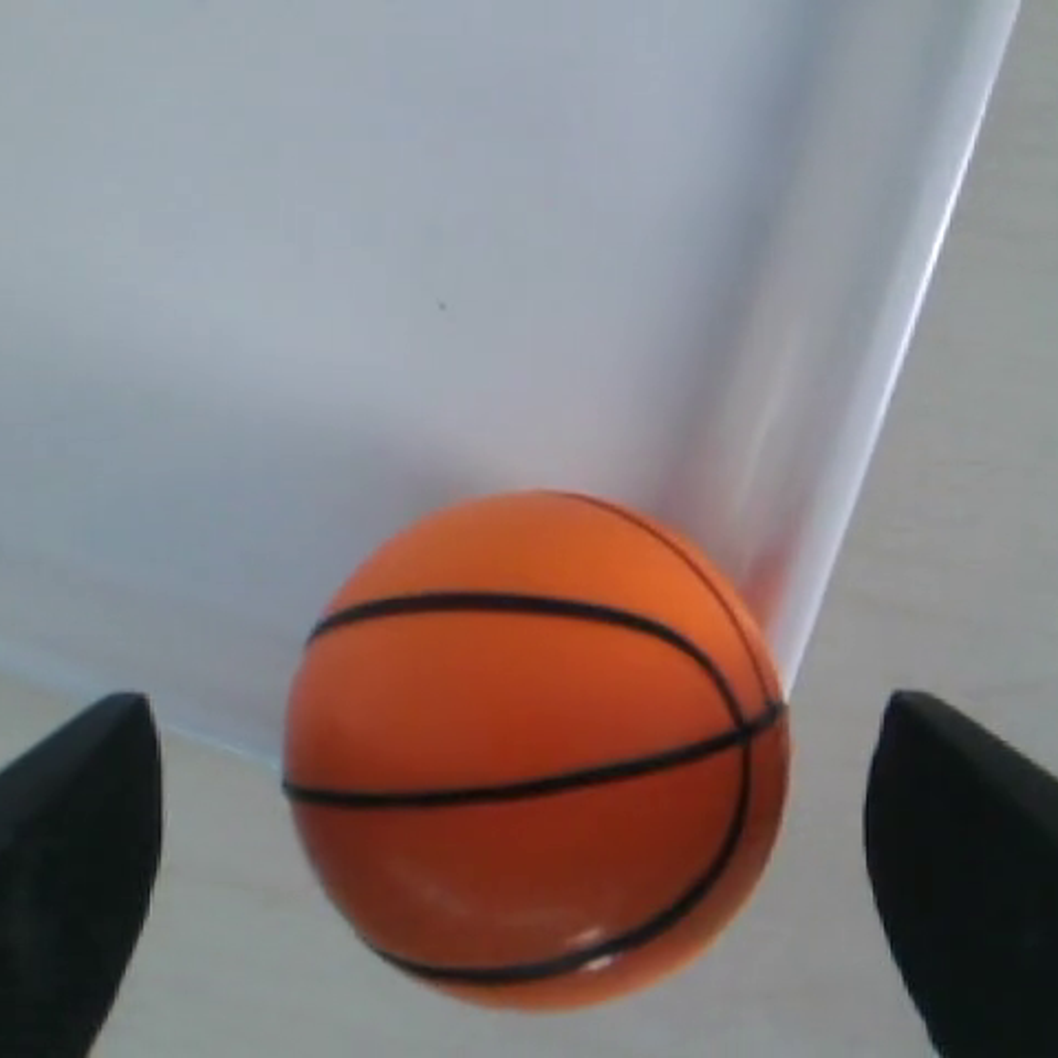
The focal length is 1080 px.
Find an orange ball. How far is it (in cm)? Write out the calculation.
Position in the image: (538, 748)
Edge pixels: (465, 503), (606, 997)
Apparent size = √((606 − 465)² + (997 − 503)²) = 514 px
Real size ≈ 5.4 cm
Depth = focal length × real size / apparent size = 1080 × 5.4 / 514 = 11.3 cm
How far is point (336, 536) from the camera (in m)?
0.17
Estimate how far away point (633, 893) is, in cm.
10.6
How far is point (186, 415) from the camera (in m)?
0.17
